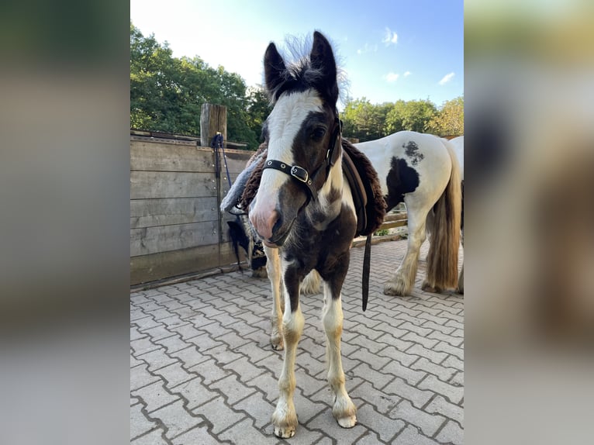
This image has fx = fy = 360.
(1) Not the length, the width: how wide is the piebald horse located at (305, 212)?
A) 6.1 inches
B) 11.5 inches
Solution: B
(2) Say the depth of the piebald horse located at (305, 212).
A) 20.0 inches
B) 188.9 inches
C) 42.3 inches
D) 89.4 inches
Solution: C
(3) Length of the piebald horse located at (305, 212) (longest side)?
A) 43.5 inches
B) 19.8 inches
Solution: A
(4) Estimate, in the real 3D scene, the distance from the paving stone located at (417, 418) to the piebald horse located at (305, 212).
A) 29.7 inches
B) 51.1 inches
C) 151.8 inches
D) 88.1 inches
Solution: A
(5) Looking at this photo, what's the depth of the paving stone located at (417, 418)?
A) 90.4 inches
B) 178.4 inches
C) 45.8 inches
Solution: C
